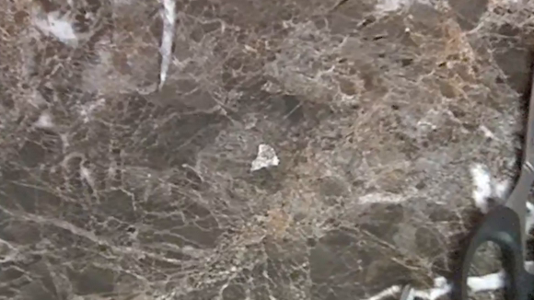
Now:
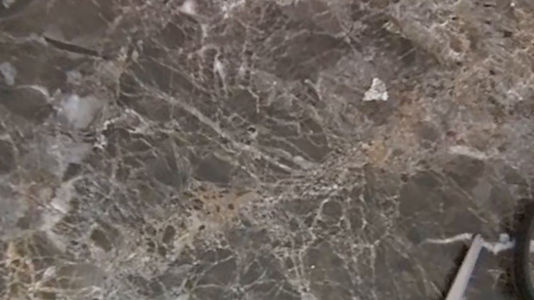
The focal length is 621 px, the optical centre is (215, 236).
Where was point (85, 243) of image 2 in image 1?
out of view
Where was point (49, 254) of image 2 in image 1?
out of view
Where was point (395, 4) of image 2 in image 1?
[271, 62]
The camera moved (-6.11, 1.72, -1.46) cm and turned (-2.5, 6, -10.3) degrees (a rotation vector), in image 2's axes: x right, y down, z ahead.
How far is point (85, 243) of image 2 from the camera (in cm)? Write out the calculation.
In image 1: out of view, so can't triangulate
Depth ≈ 20.0 cm
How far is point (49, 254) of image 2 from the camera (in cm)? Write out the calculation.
In image 1: out of view, so can't triangulate
Depth ≈ 19.7 cm
